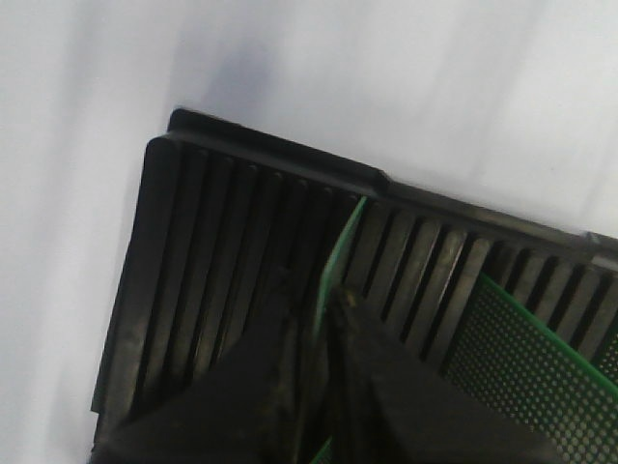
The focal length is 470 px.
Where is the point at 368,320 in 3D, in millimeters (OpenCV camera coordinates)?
(12, 22, 96)

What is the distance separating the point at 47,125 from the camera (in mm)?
219

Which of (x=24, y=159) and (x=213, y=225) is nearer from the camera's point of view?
(x=213, y=225)

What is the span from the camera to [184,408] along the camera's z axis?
0.063 m

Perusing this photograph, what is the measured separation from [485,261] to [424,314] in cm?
3.0

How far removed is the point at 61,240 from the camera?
22.7cm

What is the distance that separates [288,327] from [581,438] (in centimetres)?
8.8

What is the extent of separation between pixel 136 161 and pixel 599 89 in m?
0.196

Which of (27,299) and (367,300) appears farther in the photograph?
(27,299)

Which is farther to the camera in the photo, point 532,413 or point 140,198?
point 140,198

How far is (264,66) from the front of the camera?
0.203 metres

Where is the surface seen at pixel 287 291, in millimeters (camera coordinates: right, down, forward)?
(-6, 20, 116)

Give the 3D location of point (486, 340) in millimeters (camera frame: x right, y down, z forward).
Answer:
(62, 46, 167)

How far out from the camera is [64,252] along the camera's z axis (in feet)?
0.746

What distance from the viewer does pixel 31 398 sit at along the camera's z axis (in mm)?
241

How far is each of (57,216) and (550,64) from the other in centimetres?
22.5

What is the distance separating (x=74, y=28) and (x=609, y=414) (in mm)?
240

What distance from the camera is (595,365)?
17.3cm

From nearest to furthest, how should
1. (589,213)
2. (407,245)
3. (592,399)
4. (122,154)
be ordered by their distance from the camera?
(592,399) → (407,245) → (589,213) → (122,154)

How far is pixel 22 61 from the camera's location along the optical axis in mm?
216

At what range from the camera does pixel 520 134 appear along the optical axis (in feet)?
0.634

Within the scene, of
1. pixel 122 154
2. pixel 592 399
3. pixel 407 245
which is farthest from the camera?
pixel 122 154

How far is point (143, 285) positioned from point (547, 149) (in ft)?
0.563
